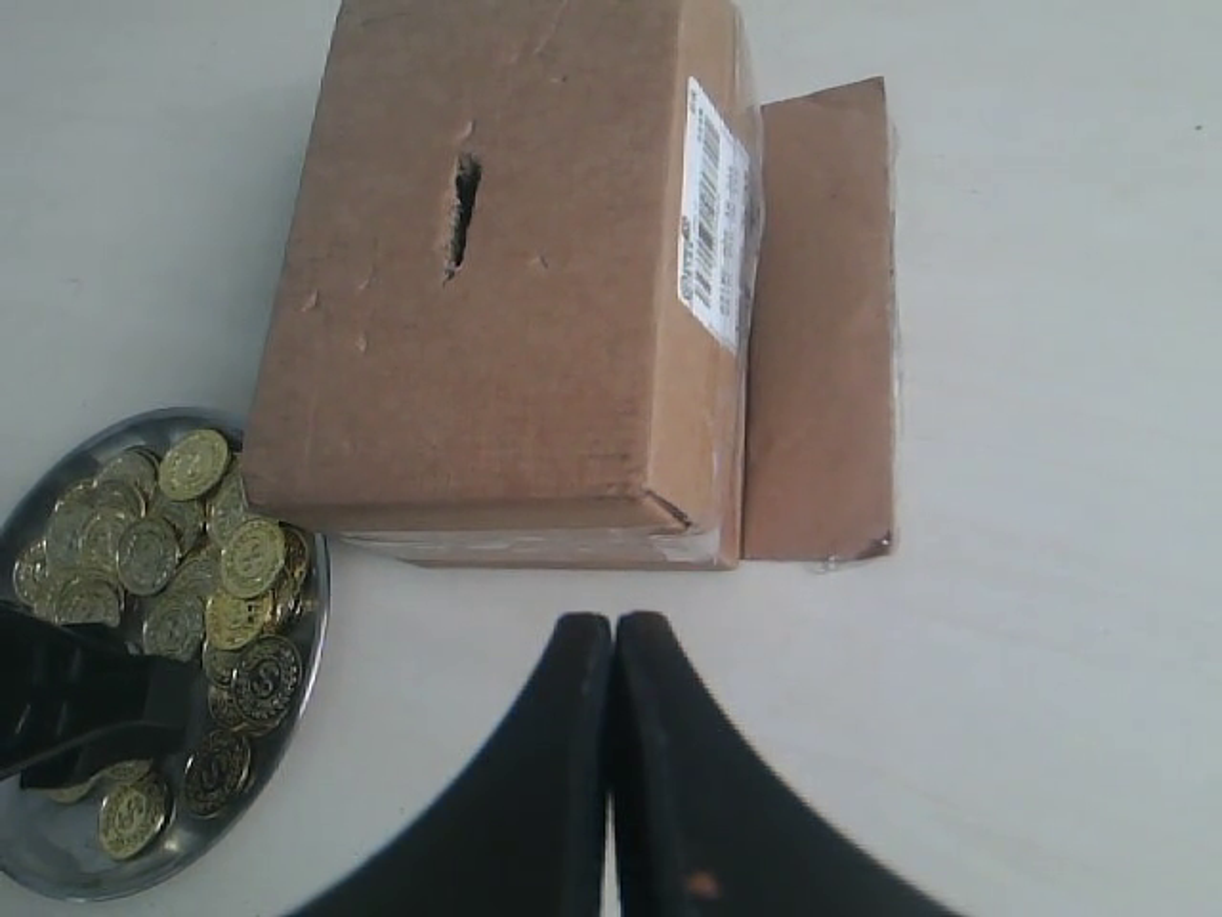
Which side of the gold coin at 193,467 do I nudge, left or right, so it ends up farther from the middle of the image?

right

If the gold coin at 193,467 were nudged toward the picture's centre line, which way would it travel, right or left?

right

